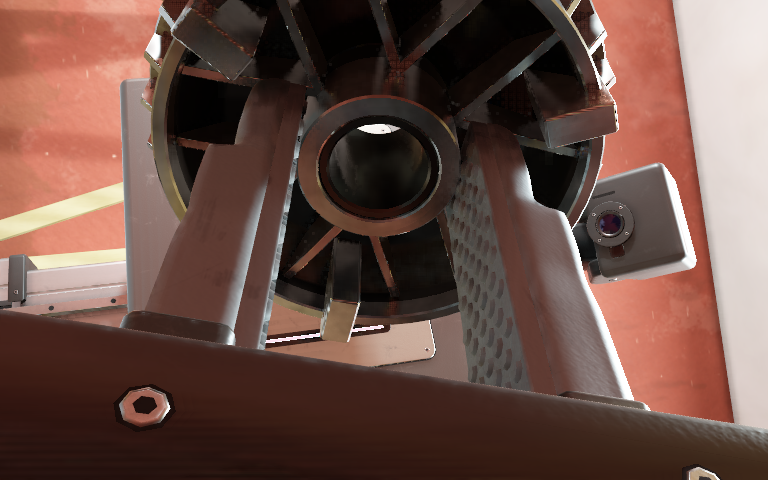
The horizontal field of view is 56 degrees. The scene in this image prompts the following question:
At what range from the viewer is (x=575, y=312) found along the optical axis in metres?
0.103

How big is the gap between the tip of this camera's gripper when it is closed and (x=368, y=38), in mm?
23

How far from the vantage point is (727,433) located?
0.072 metres

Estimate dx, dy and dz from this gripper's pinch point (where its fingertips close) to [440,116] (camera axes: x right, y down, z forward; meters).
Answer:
(0.012, -0.003, -0.014)

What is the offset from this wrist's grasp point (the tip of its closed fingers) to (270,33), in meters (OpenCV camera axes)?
(-0.022, -0.022, -0.004)

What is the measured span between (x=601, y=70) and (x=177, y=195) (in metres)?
0.093

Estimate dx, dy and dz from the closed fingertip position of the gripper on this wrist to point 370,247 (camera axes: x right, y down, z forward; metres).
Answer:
(-0.002, 0.022, 0.028)

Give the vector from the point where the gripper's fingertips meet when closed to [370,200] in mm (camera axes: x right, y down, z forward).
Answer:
(-2, 12, 1)

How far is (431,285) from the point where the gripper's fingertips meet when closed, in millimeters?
42

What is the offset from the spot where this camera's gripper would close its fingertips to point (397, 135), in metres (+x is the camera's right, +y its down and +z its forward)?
(0.004, -0.005, 0.022)

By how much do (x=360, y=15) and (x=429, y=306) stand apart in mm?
68

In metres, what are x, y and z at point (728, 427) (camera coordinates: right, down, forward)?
(0.035, 0.019, 0.073)

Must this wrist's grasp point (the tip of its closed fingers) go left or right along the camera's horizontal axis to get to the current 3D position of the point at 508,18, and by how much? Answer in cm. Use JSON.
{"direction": "right", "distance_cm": 2.6}

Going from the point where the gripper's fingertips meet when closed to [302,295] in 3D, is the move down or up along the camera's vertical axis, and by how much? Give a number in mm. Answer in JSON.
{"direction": "down", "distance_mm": 34}

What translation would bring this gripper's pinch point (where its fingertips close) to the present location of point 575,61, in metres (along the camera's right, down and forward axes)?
(0.037, -0.013, -0.018)

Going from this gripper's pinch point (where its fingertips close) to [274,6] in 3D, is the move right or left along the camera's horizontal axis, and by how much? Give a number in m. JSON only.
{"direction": "left", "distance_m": 0.021}

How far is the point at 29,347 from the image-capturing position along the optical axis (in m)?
0.061

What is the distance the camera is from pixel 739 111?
6.989ft

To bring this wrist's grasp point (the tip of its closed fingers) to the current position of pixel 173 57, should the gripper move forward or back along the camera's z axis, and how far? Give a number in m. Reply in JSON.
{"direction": "back", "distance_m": 0.020}
